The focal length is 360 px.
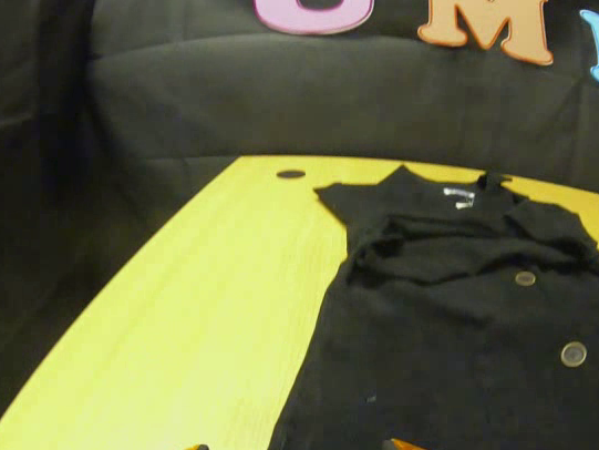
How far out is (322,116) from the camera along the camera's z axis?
783mm

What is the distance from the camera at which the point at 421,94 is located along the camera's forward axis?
0.724 meters

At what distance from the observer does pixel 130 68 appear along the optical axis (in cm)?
75.5

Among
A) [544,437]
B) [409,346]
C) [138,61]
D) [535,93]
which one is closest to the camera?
[544,437]

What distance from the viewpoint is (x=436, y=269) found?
1.020ft

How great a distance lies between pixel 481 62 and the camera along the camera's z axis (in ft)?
2.149

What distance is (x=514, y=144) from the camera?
729mm

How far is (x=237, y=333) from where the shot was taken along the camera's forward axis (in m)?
0.268

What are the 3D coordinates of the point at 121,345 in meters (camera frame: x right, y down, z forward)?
(-0.152, 0.109, 0.253)

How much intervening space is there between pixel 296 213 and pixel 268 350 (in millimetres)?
270

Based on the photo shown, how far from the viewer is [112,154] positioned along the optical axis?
0.874m

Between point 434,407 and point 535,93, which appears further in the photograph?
point 535,93

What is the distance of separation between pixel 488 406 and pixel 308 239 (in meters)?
0.285

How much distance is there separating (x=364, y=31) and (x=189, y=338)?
0.772 metres

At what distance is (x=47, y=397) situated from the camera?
192 millimetres

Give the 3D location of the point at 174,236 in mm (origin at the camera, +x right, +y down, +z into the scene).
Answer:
(-161, 13, 434)

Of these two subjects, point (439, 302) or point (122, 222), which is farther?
point (122, 222)

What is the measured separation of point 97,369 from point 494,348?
31.8 centimetres

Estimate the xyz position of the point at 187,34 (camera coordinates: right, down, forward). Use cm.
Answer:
(-25.6, -54.4, 71.3)

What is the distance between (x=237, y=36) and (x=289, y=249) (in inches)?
25.36

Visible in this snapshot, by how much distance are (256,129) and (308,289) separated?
60.2 centimetres

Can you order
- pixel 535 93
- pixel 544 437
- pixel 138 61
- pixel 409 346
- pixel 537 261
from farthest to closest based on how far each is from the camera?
pixel 138 61, pixel 535 93, pixel 537 261, pixel 409 346, pixel 544 437

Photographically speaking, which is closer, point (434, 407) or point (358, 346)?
point (434, 407)
